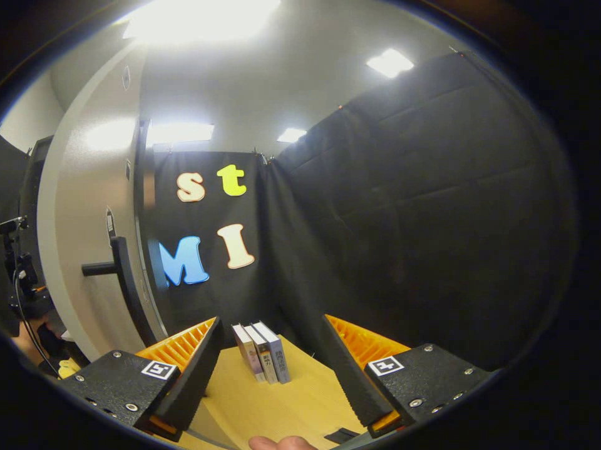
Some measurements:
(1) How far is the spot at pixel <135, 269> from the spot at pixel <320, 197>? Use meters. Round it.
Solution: distance from the spot at pixel <135, 269> to the spot at pixel <320, 197> is roughly 0.93 m
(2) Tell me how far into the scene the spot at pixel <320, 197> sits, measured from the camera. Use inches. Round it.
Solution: The camera sees the spot at pixel <320, 197> at a depth of 42 in.
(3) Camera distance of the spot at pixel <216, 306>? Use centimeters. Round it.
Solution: The range from the camera to the spot at pixel <216, 306> is 91 cm.
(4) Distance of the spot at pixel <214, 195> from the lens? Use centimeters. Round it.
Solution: The spot at pixel <214, 195> is at a depth of 121 cm.
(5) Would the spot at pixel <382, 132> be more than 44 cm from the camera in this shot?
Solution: Yep.
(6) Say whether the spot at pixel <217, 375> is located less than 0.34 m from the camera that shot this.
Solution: Nope.
